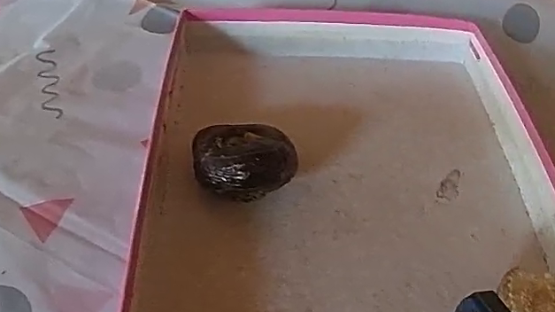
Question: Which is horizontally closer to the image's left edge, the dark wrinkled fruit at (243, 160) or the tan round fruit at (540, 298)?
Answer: the dark wrinkled fruit

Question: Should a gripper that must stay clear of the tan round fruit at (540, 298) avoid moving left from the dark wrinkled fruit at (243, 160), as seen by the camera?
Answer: no

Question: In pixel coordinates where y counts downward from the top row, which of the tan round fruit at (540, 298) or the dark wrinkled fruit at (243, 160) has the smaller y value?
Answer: the dark wrinkled fruit

